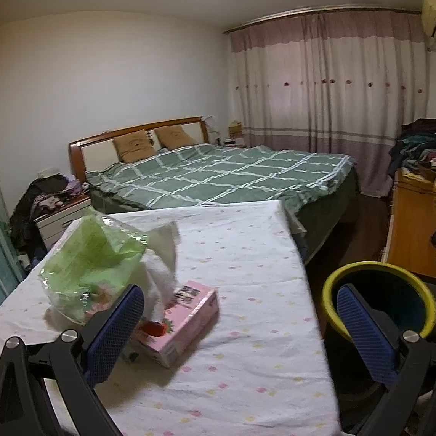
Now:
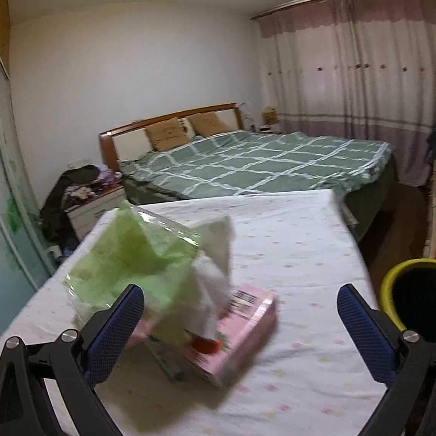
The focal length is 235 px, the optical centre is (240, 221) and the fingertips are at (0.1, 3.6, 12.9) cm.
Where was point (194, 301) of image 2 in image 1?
[144, 290]
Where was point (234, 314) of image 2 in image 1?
[179, 305]
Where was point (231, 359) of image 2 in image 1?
[175, 342]
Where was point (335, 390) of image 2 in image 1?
[268, 371]
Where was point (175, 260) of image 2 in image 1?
[128, 255]
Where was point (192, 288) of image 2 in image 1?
[142, 279]
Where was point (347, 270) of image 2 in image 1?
[285, 271]
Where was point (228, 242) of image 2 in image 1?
[174, 244]
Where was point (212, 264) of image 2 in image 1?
[160, 262]
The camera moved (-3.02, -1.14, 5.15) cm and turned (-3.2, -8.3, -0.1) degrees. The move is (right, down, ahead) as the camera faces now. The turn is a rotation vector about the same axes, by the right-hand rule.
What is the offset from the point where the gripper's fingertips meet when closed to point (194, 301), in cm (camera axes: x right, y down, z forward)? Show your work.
In image 1: (144, 290)
Lens distortion: too large to triangulate
Depth ≈ 20.5 cm
Right of the camera ≈ -4.2 cm
Down from the camera ≈ 7.4 cm
From the fingertips = (right, down, depth) − fingertips = (-4.2, 7.4, 20.5) − (0.1, 3.6, 12.9) = (-4.3, 3.8, 7.6) cm
Would closing now pinch that exact spot? no
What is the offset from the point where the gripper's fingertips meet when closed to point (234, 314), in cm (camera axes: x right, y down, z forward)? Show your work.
In image 1: (179, 305)
Lens distortion: small
Corrected for the turn = (179, 305) rotated by (3.2, 8.3, 0.1) degrees = (215, 288)
Parallax in y = 288 − 314 = -26 px
Pixels from centre = 288 − 221 = 67 px
Depth = (focal length × move down − pixels from centre × move ahead) / parallax = (235 × (-1.14) − 67 × 5.15) / (-26) = (-267.9 − 345.05) / (-26) = -612.95 / (-26) = 23.6 cm
Right of the camera ≈ -0.6 cm
Down from the camera ≈ 10.0 cm
From the fingertips = (right, down, depth) − fingertips = (-0.6, 10.0, 23.6) − (0.1, 3.6, 12.9) = (-0.7, 6.4, 10.7) cm
Would closing now pinch that exact spot? no
